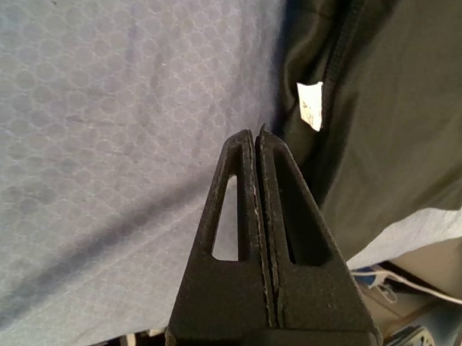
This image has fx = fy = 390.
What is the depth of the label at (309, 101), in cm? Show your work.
Real size ~ 2.3 cm
Opposite edges: (309, 86), (309, 125)
Size in the image = 125 - 86 = 39 px
Distance = focal length * real size / size in the image = 390 * 2.3 / 39 = 23.0 cm
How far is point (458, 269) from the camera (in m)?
1.10
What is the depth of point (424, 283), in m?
1.22
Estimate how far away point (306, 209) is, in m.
0.09
